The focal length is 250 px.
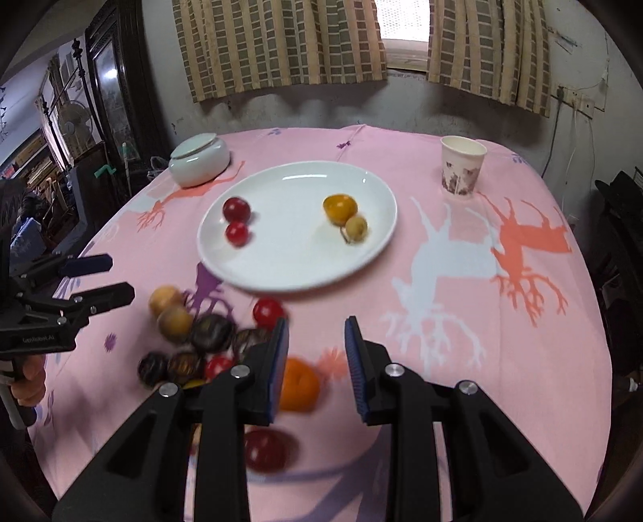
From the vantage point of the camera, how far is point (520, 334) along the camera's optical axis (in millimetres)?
174

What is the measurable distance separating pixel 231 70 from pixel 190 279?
1030 mm

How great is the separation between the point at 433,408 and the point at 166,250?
0.385 m

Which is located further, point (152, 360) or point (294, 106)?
point (294, 106)

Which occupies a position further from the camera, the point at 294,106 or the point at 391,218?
the point at 294,106

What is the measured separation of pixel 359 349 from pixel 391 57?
100.7 centimetres

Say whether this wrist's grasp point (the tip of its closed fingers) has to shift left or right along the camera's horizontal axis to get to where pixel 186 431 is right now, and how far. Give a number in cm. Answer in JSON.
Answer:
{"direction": "left", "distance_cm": 4.4}

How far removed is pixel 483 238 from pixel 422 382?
26.5cm

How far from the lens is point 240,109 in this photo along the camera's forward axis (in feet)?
3.301

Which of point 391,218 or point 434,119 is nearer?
point 391,218

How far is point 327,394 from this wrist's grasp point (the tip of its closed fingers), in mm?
91

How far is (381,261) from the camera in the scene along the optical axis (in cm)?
26.9

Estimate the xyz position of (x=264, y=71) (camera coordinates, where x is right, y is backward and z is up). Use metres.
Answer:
(-0.231, -0.807, 0.818)

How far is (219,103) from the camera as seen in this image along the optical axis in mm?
1005

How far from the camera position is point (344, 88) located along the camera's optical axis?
2.664 ft

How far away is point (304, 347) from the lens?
216mm

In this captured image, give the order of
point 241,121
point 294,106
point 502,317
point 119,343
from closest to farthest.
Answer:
point 502,317, point 119,343, point 294,106, point 241,121

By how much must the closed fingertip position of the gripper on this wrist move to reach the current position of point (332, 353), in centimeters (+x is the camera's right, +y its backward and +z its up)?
(1.2, -7.9, -4.4)

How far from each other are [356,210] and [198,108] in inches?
51.44

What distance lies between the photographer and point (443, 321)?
0.209m

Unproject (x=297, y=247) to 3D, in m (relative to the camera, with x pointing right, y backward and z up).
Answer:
(-0.025, -0.296, 0.018)

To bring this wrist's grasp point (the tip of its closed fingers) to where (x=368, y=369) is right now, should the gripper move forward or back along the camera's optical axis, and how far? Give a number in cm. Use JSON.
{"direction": "back", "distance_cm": 5.0}

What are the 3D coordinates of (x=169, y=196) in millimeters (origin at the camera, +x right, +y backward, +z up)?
(-325, -456, 144)

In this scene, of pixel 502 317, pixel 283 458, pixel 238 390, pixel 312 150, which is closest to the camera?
pixel 238 390

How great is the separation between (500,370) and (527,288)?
0.103m

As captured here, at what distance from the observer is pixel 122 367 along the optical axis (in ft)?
0.683

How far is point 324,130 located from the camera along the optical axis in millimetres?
545
